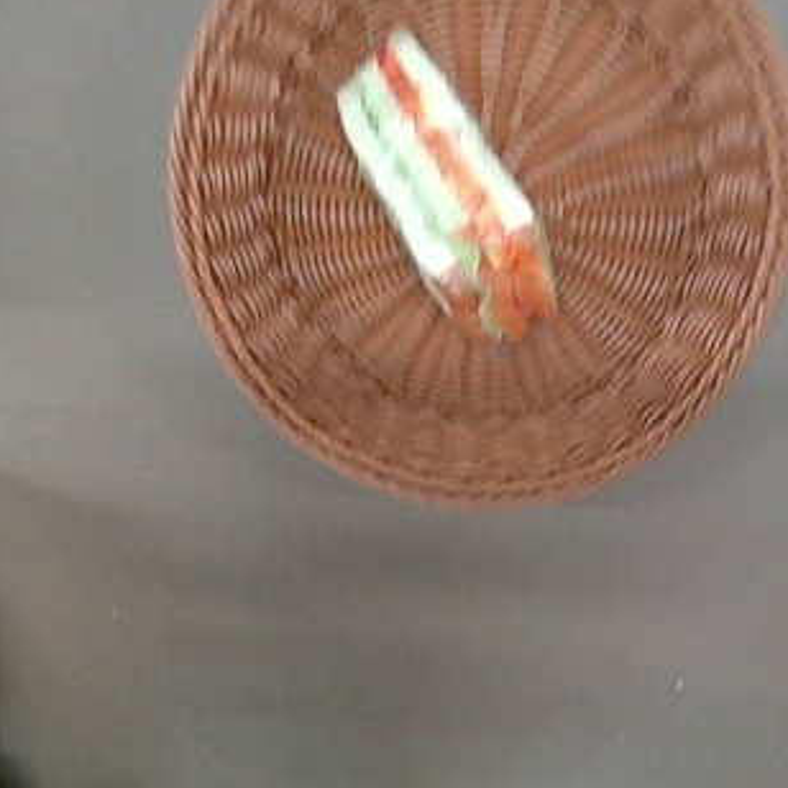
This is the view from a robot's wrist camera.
**how wide the sandwich is?**
Approximately 5.0 cm.

**Need the sandwich's length.**
I'd put the sandwich at 14.6 cm.

**What's the camera's distance to the basket?**
It's about 52.3 cm away.

**From where this photo was taken, how far away is the sandwich?**
Looks like 41.3 cm.

